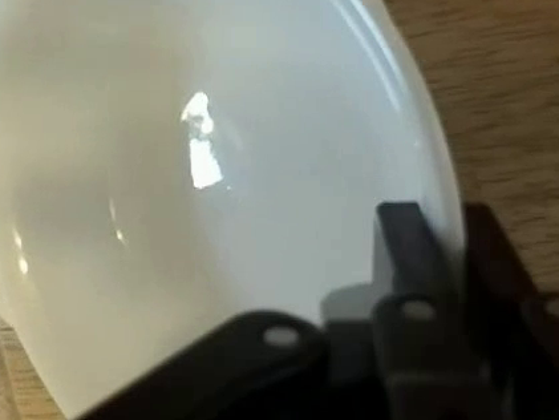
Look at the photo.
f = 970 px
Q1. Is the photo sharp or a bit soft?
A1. The photo is a bit soft and blurry.

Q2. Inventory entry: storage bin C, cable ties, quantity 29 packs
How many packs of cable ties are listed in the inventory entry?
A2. The entry lists 29 packs of cable ties.

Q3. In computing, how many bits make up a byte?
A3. Eight bits

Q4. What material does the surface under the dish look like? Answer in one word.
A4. Wood

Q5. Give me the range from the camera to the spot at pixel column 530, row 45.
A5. About 22.2 centimeters

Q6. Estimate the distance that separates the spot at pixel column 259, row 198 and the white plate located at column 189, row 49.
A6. About 3.9 centimeters

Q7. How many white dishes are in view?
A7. There is one white dish in view.

